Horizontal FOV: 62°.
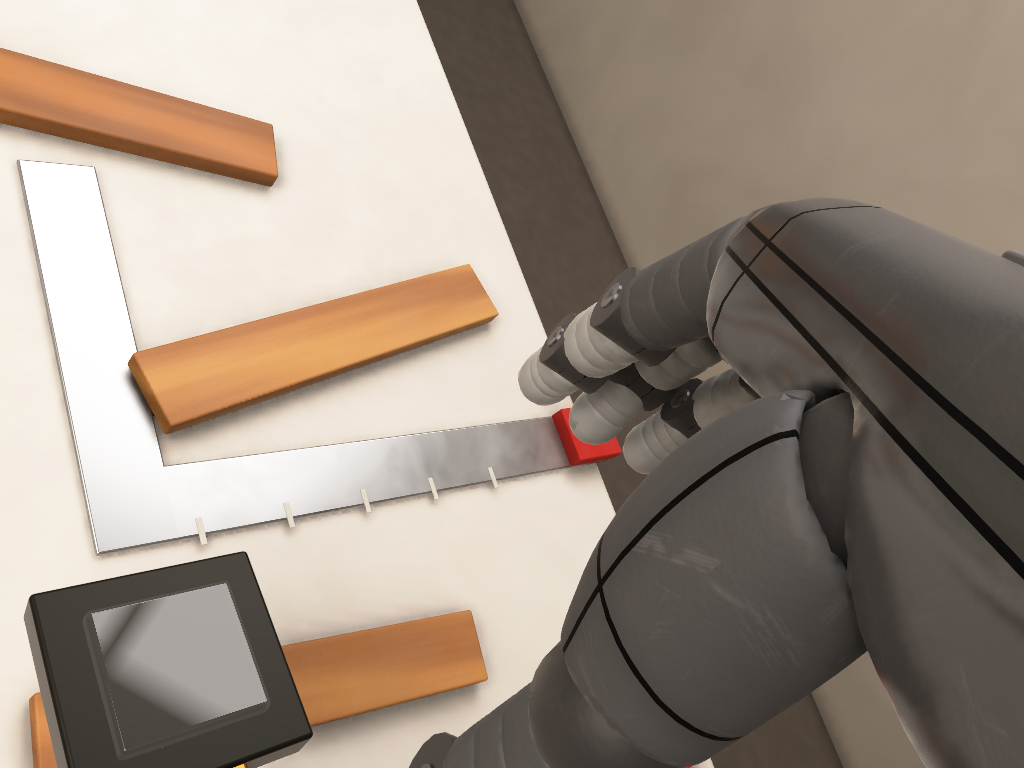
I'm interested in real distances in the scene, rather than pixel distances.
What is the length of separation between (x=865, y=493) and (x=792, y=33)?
81.57 inches

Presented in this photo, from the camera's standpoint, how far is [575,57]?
2.382 m

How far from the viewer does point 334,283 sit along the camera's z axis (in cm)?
69.4

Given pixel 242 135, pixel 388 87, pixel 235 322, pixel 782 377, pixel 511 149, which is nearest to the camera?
pixel 782 377

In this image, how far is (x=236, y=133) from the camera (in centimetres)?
68.2

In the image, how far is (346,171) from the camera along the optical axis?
2.487 ft

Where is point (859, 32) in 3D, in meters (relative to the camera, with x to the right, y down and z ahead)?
(0.723, -0.731, 1.778)

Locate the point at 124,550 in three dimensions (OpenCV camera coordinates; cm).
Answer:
(-23.0, 9.9, 50.7)

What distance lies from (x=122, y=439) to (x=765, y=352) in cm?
51.9

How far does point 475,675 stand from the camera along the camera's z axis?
1.948ft

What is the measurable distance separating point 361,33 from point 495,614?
1.909ft

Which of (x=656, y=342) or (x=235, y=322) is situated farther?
(x=235, y=322)

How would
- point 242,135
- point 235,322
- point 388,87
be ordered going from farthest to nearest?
point 388,87 → point 242,135 → point 235,322

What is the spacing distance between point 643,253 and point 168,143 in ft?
5.659

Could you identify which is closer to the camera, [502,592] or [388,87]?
[502,592]

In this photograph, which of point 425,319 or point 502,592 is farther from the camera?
point 425,319

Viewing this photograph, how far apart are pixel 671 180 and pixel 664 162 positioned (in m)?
0.053

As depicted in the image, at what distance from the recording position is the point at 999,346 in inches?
2.51

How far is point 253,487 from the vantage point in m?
0.571

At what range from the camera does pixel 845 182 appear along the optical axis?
1.822 metres

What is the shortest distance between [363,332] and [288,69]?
280mm

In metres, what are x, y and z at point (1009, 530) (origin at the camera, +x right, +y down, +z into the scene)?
(0.032, 0.009, 0.055)

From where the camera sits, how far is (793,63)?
6.213ft
